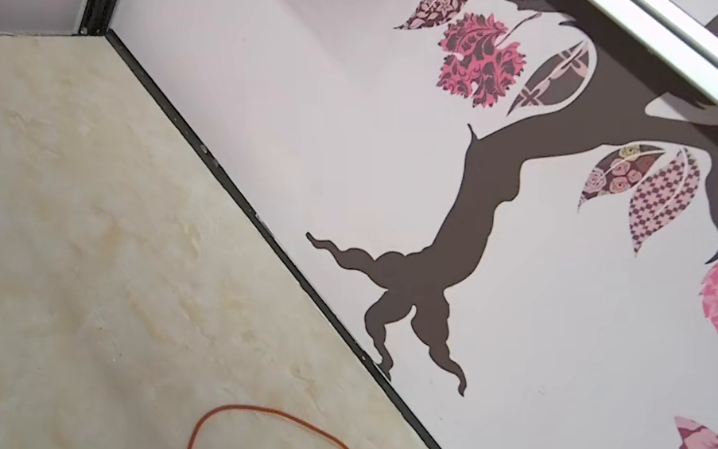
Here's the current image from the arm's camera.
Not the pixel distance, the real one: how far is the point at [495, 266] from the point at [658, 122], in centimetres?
18.8 centimetres
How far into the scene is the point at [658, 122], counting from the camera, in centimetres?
51.5 centimetres
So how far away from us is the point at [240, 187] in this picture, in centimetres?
72.9 centimetres
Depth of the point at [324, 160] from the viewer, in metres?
0.668 metres
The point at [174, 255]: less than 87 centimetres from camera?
yes
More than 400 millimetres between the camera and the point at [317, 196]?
yes
